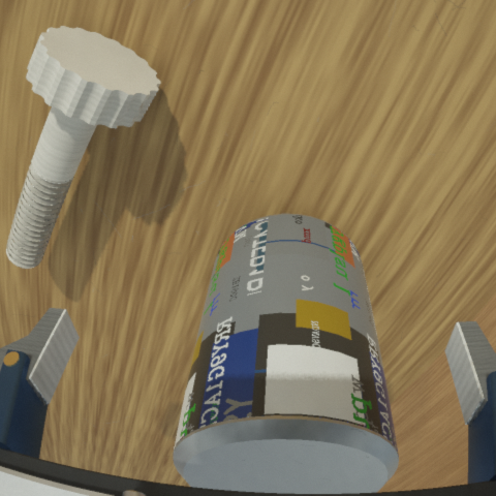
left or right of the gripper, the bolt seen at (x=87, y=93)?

Looks like left.

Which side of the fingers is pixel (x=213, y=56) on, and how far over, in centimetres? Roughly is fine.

Best guess: 2 centimetres left.

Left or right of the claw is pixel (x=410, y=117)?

For pixel (x=410, y=117), it's right.

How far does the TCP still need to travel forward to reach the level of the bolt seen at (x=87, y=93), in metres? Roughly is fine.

0.04 metres along the approach axis.

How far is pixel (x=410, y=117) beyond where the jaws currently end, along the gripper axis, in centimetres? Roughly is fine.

Estimated 9 centimetres.

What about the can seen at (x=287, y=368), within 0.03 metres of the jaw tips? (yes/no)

Yes.

